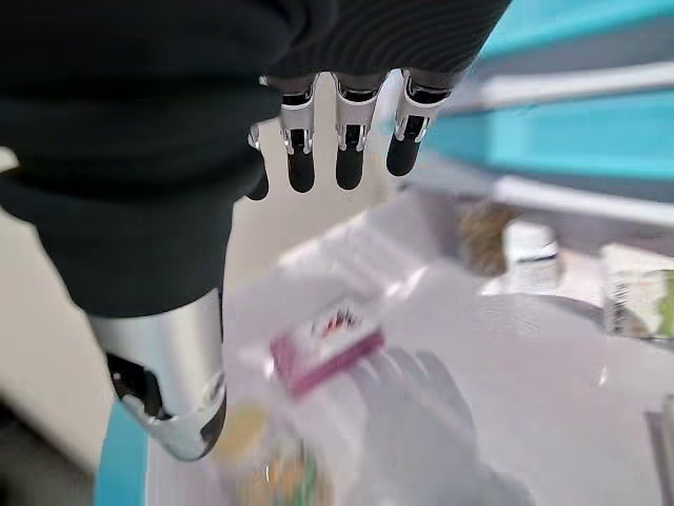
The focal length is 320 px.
[request] How far off is the spot at pixel 382,269 from whoever took this picture?
[reply] 39.3cm
[request] How far off is the spot at pixel 263,475 from whoever took this picture?
[reply] 19.1cm
[request] How far off is the spot at pixel 236,296 from whoever took this picture?
[reply] 34.1cm
[request] How far off is the spot at pixel 238,442 from whoever took this picture?
[reply] 18.9cm
[request] How far off is the spot at pixel 118,424 from whoever took this picture?
[reply] 19.0cm
[request] How far off is the spot at pixel 412,232 from whoever took this picture?
[reply] 39.6cm
[request] Estimate the camera's range to the spot at pixel 411,101.
[reply] 11.8cm
